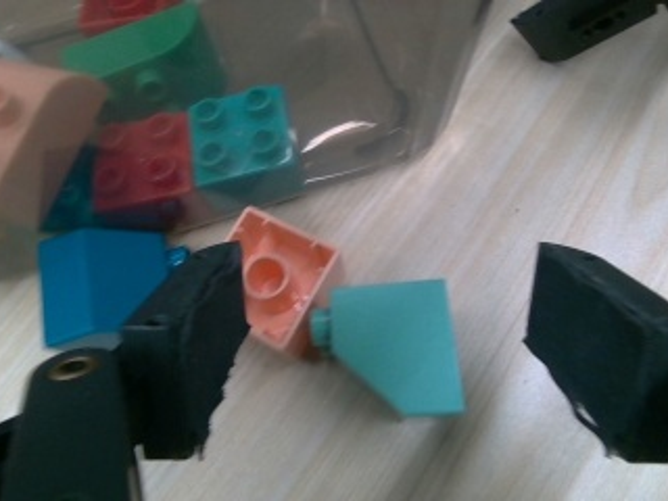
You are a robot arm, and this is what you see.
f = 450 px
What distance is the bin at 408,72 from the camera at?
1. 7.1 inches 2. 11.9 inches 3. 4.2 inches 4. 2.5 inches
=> 1.
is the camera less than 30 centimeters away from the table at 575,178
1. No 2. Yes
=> 2.
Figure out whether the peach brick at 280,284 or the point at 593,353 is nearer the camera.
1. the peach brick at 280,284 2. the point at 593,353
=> 2.
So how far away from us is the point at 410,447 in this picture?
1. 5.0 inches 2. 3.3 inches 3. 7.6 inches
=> 1.
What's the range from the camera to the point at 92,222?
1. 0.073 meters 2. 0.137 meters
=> 2.
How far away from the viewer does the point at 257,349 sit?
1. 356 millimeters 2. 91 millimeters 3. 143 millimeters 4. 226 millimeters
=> 3.
